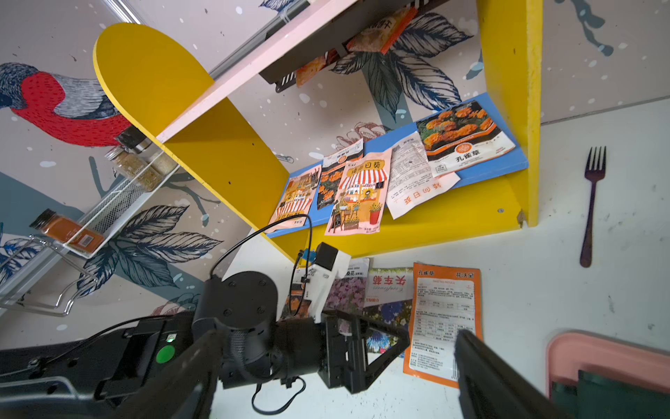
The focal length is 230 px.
Of the surface at [597, 330] and the surface at [135, 14], the one in front from the camera's view is the surface at [597, 330].
The surface at [474, 377] and the surface at [522, 61] differ in depth, and the closer of them is the surface at [474, 377].
Measured from the camera, the surface at [131, 120] is 35.6 cm away.
From where the picture was taken, the surface at [520, 266] is about 37.4 cm away.
From the lens, the surface at [428, 39] is about 52.6 cm away.
The straight-line distance between the surface at [597, 330] and the surface at [474, 377] is 36.5 cm.
The distance separating the surface at [135, 14] and the surface at [428, 39] is roughly 80.5 cm.
